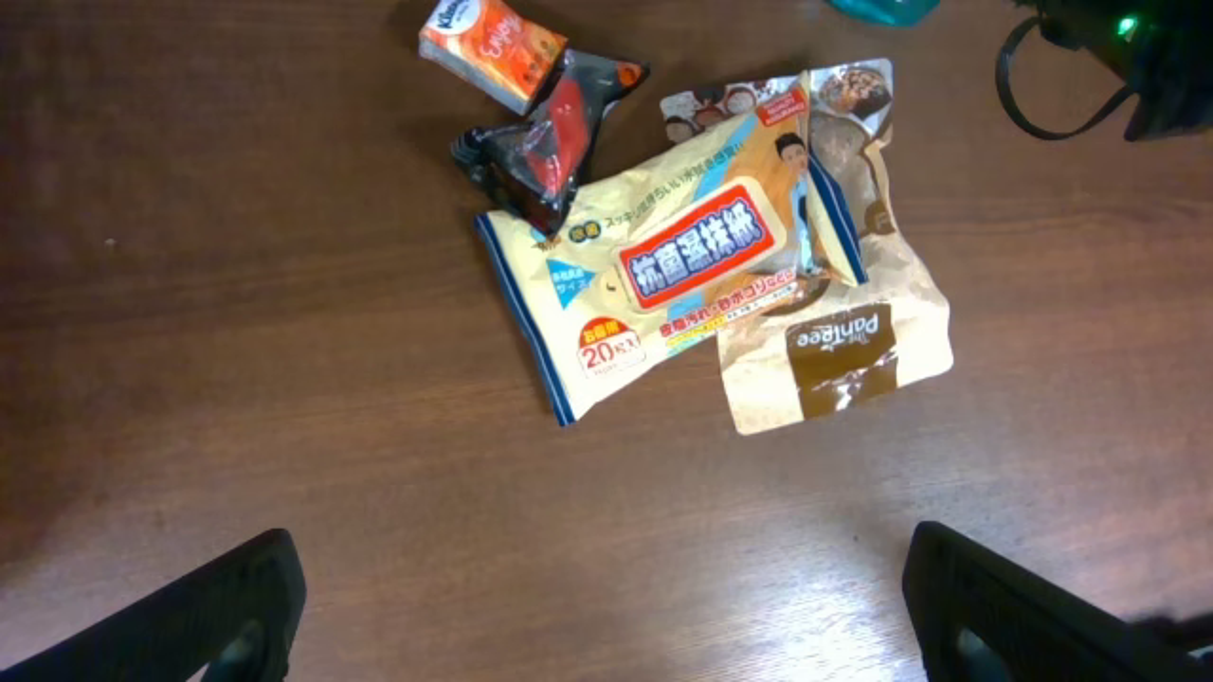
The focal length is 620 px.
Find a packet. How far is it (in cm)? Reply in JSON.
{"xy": [668, 258], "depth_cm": 35.9}
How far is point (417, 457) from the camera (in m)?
0.36
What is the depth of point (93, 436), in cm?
33.0
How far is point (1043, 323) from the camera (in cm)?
46.3
